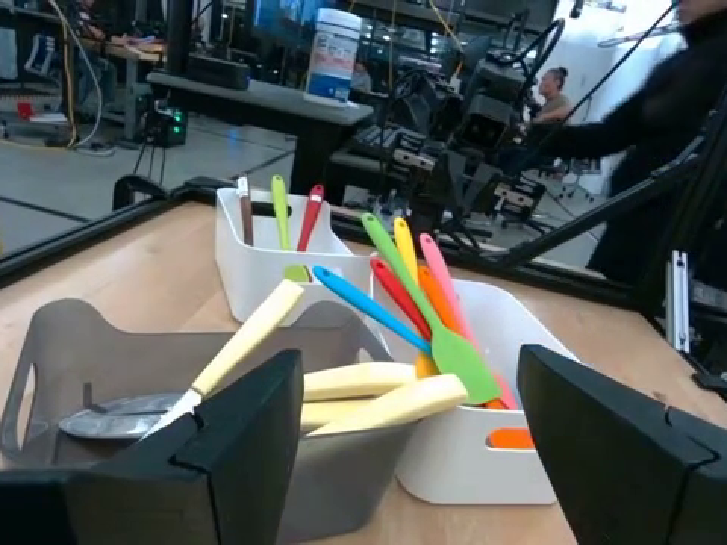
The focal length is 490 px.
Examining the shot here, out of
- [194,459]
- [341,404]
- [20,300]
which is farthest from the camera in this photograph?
[20,300]

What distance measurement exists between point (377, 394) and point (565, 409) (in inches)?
7.89

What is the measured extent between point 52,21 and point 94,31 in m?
0.34

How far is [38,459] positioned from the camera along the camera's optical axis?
0.842ft

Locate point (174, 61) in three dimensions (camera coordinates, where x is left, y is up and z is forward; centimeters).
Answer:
(42.2, 47.3, 109.4)

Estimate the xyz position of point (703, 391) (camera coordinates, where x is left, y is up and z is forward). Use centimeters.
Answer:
(-38.1, -13.3, 54.5)

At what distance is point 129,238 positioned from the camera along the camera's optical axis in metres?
0.58

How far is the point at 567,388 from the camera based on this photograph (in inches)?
3.30

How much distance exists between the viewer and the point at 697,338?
756 millimetres

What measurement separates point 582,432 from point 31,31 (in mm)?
5367

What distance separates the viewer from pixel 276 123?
1.07 m

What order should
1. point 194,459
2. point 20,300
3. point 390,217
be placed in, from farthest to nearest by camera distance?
point 390,217, point 20,300, point 194,459

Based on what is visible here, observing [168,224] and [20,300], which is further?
[168,224]

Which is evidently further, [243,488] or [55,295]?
[55,295]

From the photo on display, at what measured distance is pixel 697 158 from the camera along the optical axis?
67.8 centimetres

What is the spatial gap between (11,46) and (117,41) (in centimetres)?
92.3

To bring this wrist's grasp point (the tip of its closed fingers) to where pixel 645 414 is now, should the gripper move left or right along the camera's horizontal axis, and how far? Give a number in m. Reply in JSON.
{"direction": "right", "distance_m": 0.031}

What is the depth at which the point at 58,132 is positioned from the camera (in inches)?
163.75

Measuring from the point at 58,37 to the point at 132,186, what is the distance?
14.946 ft

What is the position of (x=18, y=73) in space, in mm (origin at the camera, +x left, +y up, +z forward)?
(3061, 1769, 4314)

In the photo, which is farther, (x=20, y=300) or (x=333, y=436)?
(x=20, y=300)

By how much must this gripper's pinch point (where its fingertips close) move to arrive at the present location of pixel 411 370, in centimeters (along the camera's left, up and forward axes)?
(-1.8, -3.6, 17.1)

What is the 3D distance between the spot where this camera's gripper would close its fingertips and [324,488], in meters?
0.17

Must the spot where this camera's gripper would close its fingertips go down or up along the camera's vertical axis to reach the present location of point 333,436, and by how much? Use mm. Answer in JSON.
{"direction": "down", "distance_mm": 58}

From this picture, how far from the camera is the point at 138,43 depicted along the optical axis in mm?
4286

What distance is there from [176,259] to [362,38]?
0.85m

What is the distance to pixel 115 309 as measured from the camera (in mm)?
435
